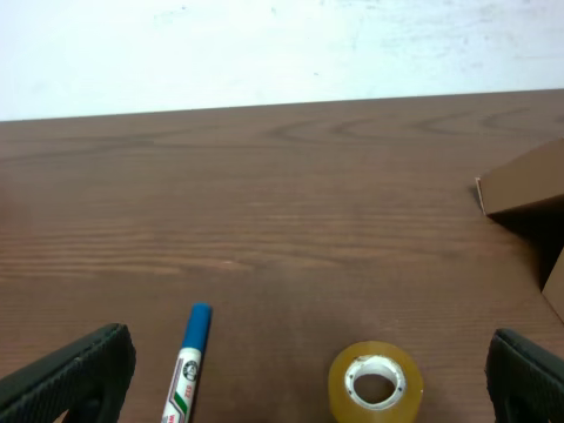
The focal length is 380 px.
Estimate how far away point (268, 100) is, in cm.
59.5
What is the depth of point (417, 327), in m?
0.276
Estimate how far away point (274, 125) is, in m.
0.548
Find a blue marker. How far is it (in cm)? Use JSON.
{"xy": [178, 397], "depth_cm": 22.9}
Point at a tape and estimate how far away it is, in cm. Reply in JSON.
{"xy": [373, 357], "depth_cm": 23.9}
